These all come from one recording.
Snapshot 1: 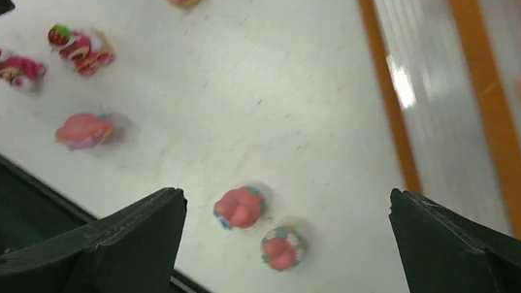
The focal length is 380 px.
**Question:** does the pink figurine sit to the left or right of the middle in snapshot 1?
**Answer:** left

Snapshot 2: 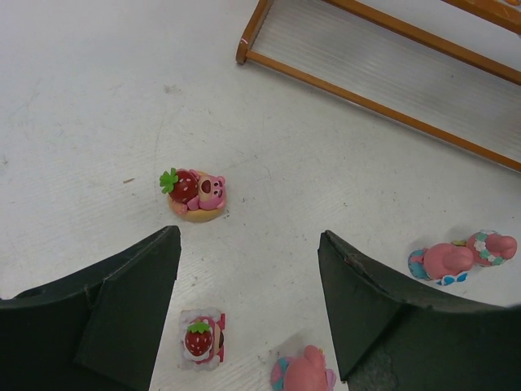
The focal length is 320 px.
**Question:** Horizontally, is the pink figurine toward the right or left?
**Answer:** right

